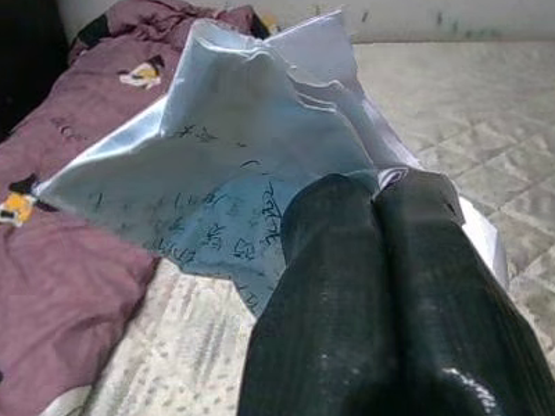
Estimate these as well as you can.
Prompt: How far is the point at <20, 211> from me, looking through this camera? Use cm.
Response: 84.2

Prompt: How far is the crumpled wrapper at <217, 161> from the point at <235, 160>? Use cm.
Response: 0.3

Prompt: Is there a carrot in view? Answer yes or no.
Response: No.

